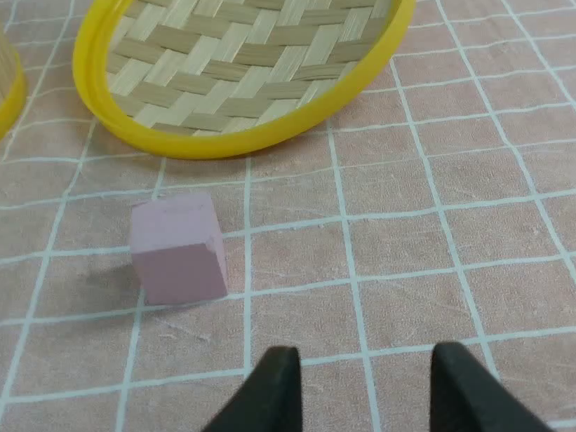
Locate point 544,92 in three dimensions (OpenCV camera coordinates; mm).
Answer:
(155, -75, 377)

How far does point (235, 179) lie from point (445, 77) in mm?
156

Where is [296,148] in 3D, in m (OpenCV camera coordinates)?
(0.005, -0.038, 0.362)

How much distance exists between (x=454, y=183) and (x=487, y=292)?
0.075 m

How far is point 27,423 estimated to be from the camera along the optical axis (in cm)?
25.1

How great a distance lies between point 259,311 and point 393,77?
0.203m

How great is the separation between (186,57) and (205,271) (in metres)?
0.209

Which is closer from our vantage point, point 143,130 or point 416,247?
point 416,247

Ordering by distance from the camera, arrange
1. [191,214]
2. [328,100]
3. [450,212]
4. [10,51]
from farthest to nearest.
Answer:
[10,51], [328,100], [450,212], [191,214]

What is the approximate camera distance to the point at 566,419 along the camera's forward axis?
0.220 m

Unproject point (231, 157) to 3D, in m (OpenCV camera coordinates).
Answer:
(-0.031, -0.033, 0.362)

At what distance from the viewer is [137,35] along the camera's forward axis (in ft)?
1.508

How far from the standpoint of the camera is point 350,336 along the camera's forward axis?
26.0 cm

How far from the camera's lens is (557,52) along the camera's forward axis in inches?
16.12

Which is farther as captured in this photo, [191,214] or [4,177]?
[4,177]

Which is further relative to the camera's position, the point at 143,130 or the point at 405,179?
the point at 143,130

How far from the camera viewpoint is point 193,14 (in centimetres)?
46.3

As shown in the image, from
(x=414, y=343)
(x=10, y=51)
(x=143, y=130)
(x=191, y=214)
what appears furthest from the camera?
(x=10, y=51)

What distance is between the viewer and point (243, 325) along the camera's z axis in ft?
0.892

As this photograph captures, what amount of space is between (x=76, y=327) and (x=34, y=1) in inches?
15.14

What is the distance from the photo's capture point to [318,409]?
0.237 m

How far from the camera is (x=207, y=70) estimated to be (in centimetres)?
41.7

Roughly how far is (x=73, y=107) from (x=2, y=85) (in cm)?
4.1
